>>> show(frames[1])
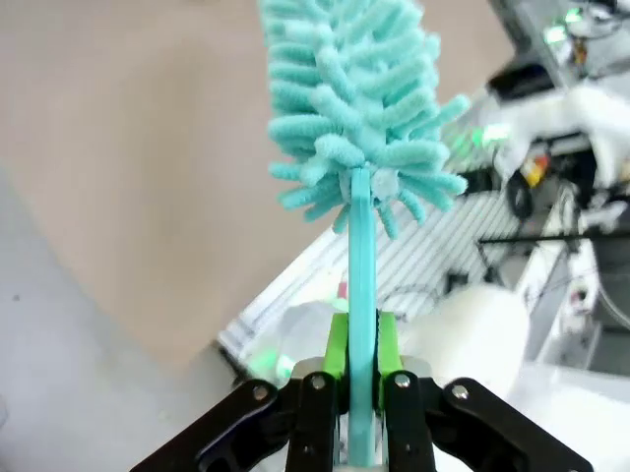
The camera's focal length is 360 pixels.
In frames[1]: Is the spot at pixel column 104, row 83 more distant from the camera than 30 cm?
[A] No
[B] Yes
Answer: B
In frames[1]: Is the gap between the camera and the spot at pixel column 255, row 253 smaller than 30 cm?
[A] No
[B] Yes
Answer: A
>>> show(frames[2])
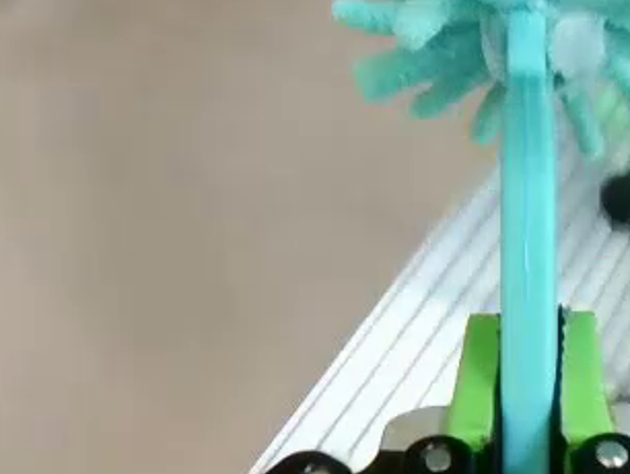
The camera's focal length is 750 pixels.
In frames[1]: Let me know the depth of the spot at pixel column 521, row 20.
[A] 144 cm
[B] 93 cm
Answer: A
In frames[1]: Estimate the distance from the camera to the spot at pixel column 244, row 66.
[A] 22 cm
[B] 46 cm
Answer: B
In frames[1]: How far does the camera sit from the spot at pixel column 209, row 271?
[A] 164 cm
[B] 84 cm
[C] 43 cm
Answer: C
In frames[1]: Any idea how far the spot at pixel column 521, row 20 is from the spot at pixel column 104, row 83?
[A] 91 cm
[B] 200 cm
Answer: B
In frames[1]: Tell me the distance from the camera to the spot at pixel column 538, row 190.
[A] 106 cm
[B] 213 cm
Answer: A
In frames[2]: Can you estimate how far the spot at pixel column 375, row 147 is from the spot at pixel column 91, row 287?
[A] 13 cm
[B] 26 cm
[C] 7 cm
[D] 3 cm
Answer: B
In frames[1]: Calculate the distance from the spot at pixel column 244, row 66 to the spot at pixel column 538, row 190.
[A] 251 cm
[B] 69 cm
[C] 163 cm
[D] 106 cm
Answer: D
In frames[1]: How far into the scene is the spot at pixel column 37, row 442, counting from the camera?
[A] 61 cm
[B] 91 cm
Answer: B
